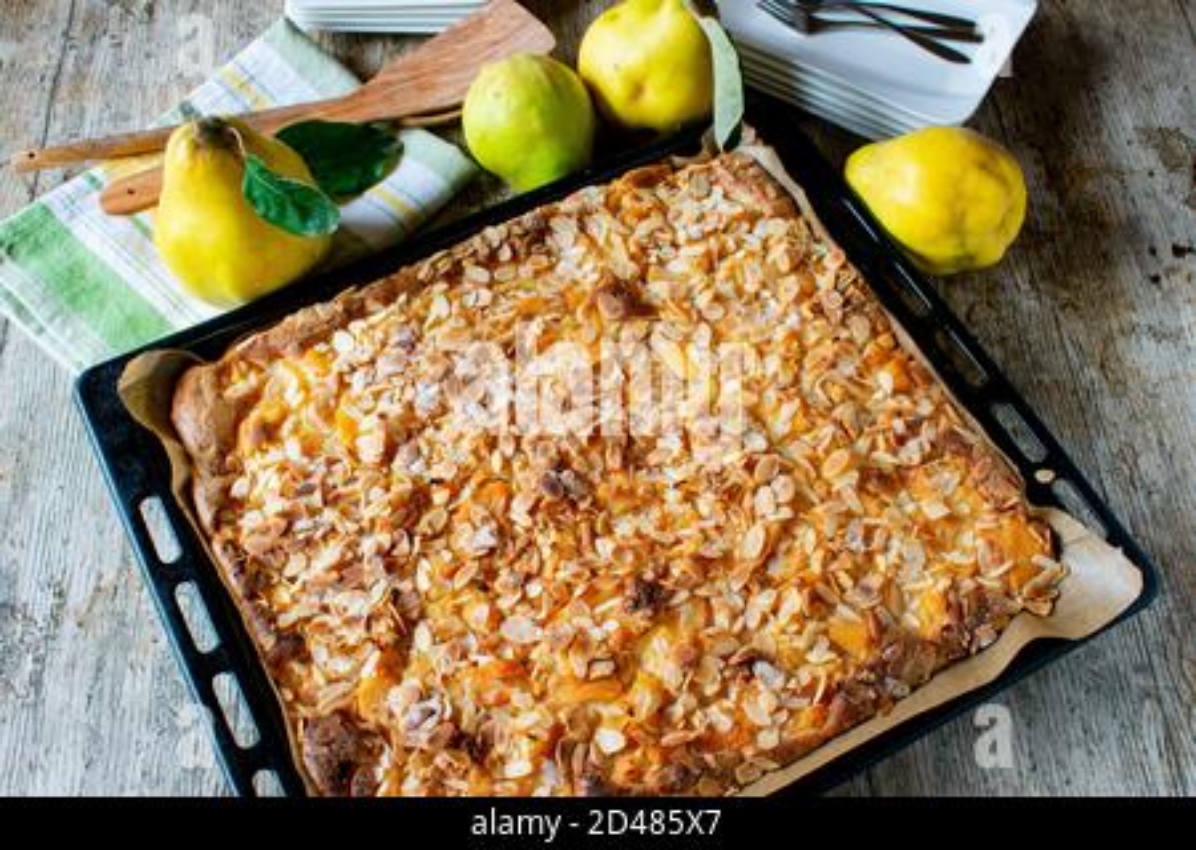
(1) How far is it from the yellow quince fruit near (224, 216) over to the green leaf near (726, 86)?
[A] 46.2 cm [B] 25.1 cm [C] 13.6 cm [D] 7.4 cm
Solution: [B] 25.1 cm
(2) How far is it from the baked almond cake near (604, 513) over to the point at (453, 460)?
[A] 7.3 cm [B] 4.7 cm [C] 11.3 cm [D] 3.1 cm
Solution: [A] 7.3 cm
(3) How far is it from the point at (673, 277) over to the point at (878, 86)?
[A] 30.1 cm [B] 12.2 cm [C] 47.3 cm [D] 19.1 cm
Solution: [D] 19.1 cm
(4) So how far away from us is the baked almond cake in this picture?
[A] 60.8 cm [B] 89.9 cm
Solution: [B] 89.9 cm
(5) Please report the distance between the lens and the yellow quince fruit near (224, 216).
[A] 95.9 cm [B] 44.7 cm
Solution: [A] 95.9 cm
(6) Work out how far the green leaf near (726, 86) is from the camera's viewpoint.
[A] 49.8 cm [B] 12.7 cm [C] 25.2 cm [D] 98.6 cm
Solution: [D] 98.6 cm
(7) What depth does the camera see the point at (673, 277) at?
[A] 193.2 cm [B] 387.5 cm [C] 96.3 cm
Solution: [C] 96.3 cm
